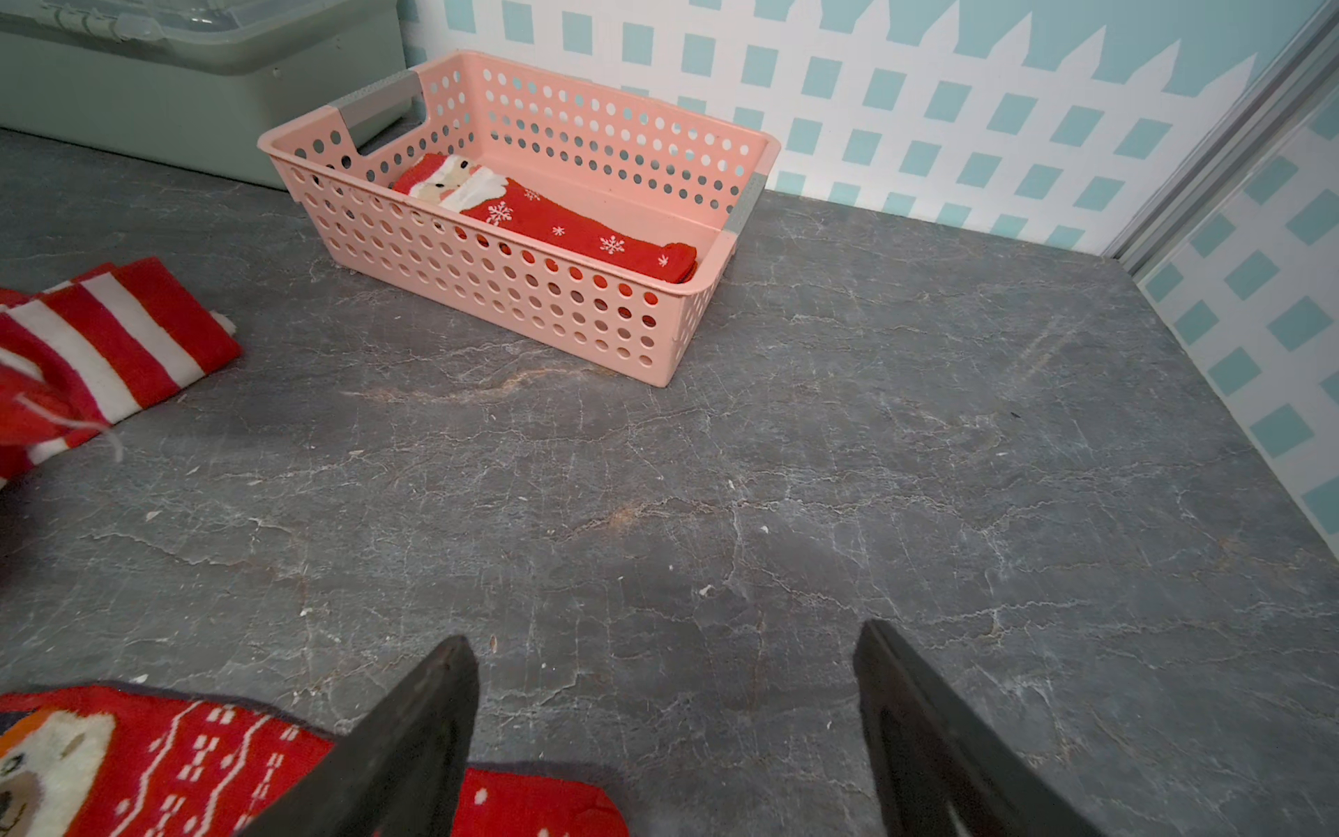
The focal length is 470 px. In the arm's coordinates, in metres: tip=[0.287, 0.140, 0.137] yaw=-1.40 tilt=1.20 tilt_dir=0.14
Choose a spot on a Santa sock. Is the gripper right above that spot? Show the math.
Santa sock: pixel (490, 199)
Going straight down, the gripper lands at: (633, 766)
Gap right in the image ≈ -0.133 m
Gap up in the image ≈ 0.342 m
Image right, in the arm's axes = (cos(yaw), sin(yaw)) = (cos(-1.40), sin(-1.40)) = (0.170, -0.985)
Image up, in the arm's axes = (-sin(yaw), cos(yaw)) = (0.985, 0.170)
Move = gap right · image right + gap up · image up = -0.133 · (0.170, -0.985) + 0.342 · (0.985, 0.170) = (0.314, 0.189) m
Goal = tip + move = (0.287, 0.140) + (0.314, 0.189) = (0.601, 0.329) m
Length of the move = √(0.314² + 0.189²) = 0.366 m
Lined up (within 0.02 m)? 0.366 ≥ 0.02, so no
